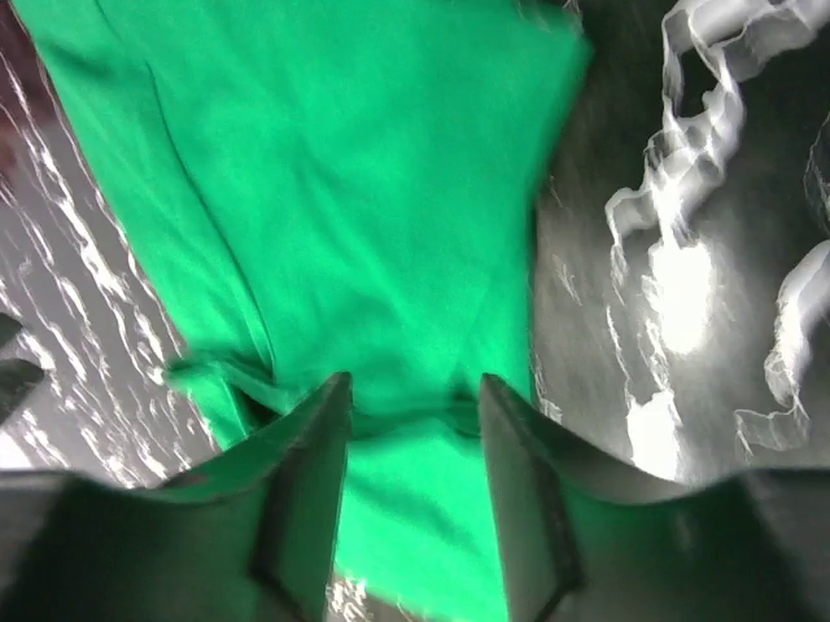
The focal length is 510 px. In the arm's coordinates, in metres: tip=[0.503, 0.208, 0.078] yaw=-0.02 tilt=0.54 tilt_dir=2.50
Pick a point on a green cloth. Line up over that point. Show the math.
Green cloth: pixel (318, 169)
Going straight down, the gripper lands at: (480, 297)
Gap right in the image ≈ -0.066 m
Gap up in the image ≈ 0.041 m
Image right, in the arm's axes = (cos(yaw), sin(yaw)) = (cos(-0.02), sin(-0.02)) = (1.000, -0.020)
Image up, in the arm's axes = (-sin(yaw), cos(yaw)) = (0.020, 1.000)
Move = gap right · image right + gap up · image up = -0.066 · (1.000, -0.020) + 0.041 · (0.020, 1.000) = (-0.065, 0.042) m
Goal = tip + move = (0.503, 0.208) + (-0.065, 0.042) = (0.438, 0.250) m
Length of the move = √((-0.065)² + 0.042²) = 0.077 m
Lined up before moving (within 0.02 m)? 0.077 ≥ 0.02, so no
